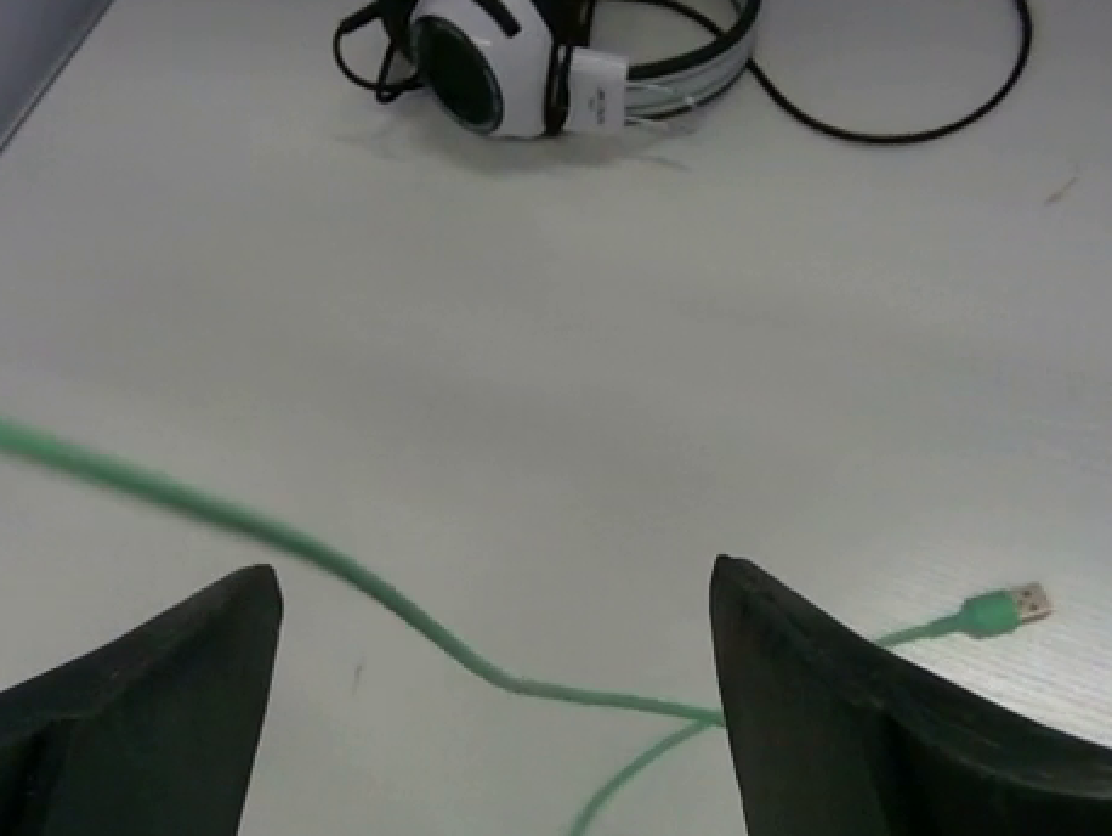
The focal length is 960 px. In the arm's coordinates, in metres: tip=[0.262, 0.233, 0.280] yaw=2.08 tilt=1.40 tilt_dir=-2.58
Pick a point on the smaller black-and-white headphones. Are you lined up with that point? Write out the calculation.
Smaller black-and-white headphones: pixel (557, 32)
Spot straight below the gripper: (698, 829)
Offset right in the picture: about -0.024 m
Offset up in the picture: about 0.349 m
Picture right, in the arm's axes = (cos(yaw), sin(yaw)) = (cos(2.08), sin(2.08)) = (-0.487, 0.873)
Picture up, in the arm's axes = (-sin(yaw), cos(yaw)) = (-0.873, -0.487)
Move = offset right * picture right + offset up * picture up = -0.024 * (-0.487, 0.873) + 0.349 * (-0.873, -0.487) = (-0.293, -0.191) m
Goal = tip + move = (0.262, 0.233) + (-0.293, -0.191) = (-0.031, 0.042) m
Length of the move = sqrt((-0.293)^2 + (-0.191)^2) = 0.350 m
Lined up (within 0.02 m)? 0.350 >= 0.02, so no
